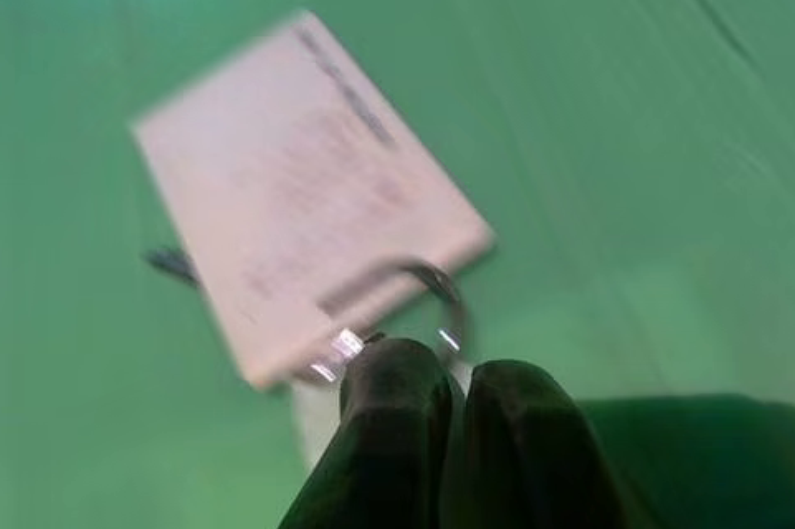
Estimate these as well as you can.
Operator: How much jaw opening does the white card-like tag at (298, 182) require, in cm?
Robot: My estimate is 5.0 cm.
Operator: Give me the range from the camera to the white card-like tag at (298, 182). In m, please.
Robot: Depth: 0.135 m.
